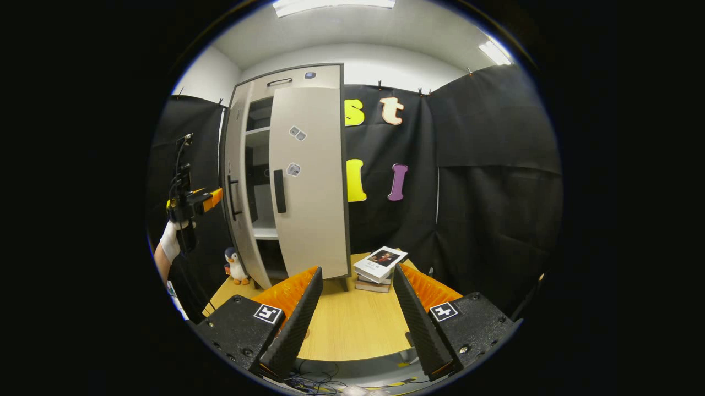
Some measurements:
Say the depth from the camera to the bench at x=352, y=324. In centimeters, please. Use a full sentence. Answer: Seen from the camera, the bench at x=352, y=324 lies at a depth of 45.5 centimetres.
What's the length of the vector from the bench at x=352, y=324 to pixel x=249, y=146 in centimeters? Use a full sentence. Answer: A straight line from the bench at x=352, y=324 to pixel x=249, y=146 would be 96.9 centimetres long.
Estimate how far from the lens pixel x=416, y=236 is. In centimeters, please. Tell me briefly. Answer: From the lens, pixel x=416, y=236 is about 124.4 centimetres away.
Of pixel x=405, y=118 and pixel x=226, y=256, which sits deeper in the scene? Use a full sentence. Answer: Between pixel x=405, y=118 and pixel x=226, y=256, the greater distance from the camera belongs to pixel x=405, y=118.
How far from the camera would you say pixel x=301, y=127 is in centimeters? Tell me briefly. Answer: From the lens, pixel x=301, y=127 is about 46.9 centimetres away.
